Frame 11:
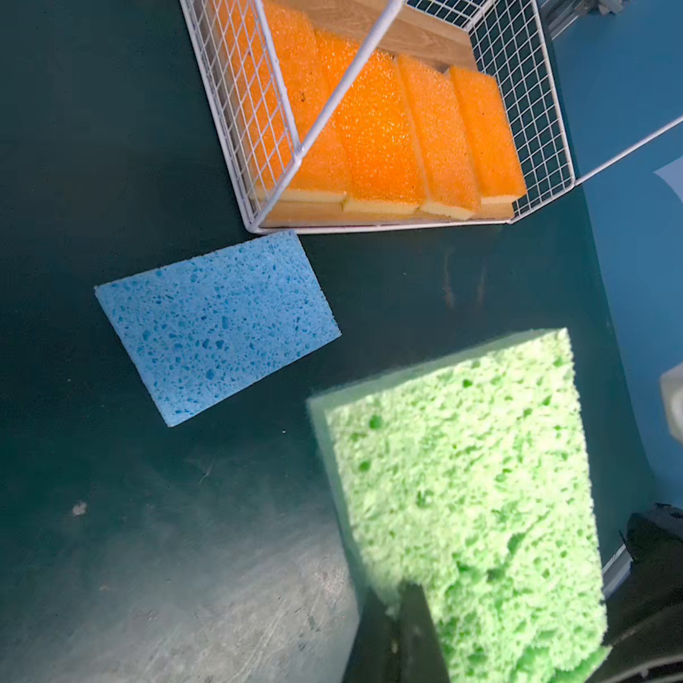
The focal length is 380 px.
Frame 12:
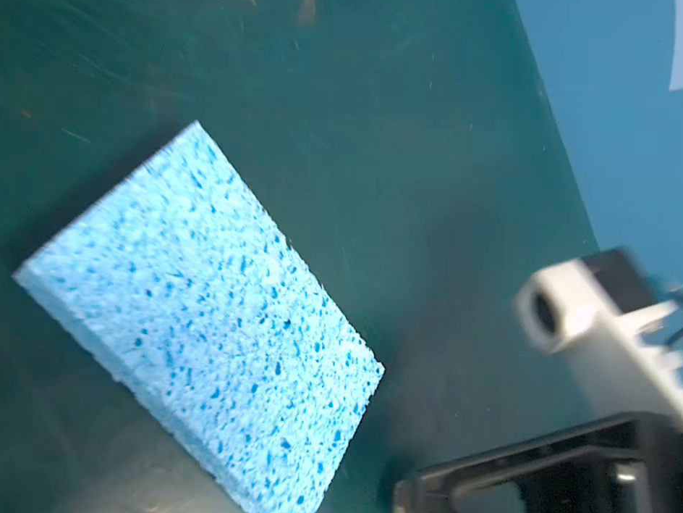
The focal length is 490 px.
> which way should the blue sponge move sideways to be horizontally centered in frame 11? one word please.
right
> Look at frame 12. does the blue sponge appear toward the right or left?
left
